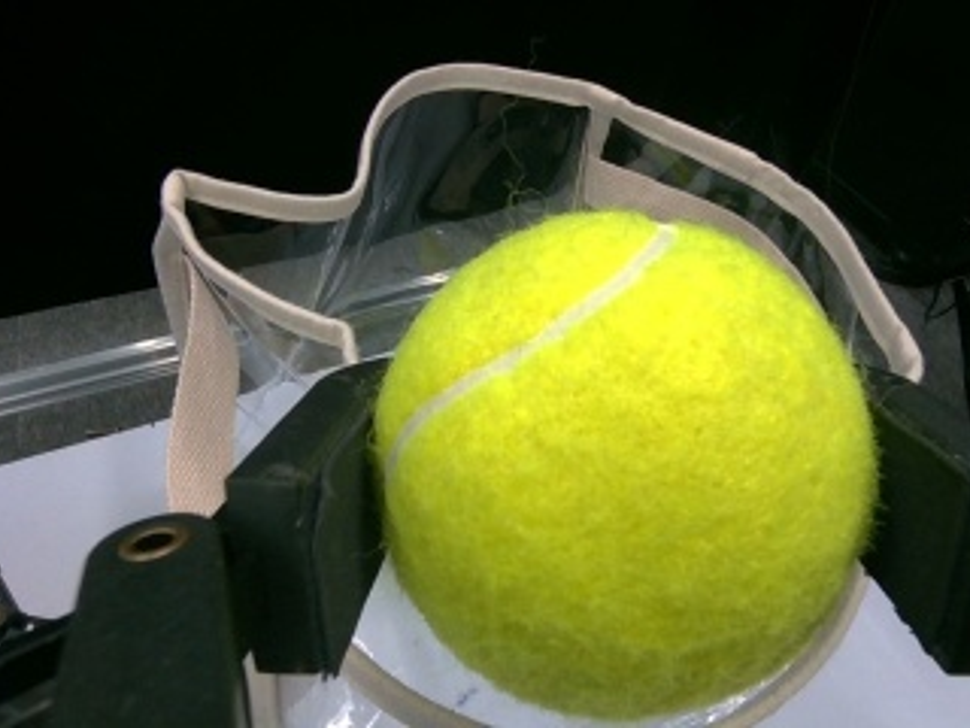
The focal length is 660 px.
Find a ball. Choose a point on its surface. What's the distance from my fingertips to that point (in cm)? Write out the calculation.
Where the fingertips would meet: at (605, 401), depth ≈ 11.2 cm
Ball: at (625, 456), depth ≈ 6.6 cm
Ahead = object depth - fingertip depth = 6.6 - 11.2 = -4.6 cm
Right of the fingertips ≈ -0.2 cm
Down from the fingertips ≈ 0.3 cm
Straight-line distance = √(ahead² + right² + down²) = √((-4.6)² + (-0.2)² + 0.3²) = 4.6 cm
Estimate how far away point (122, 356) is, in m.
1.205
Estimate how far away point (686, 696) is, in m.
0.074
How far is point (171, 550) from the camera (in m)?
0.063
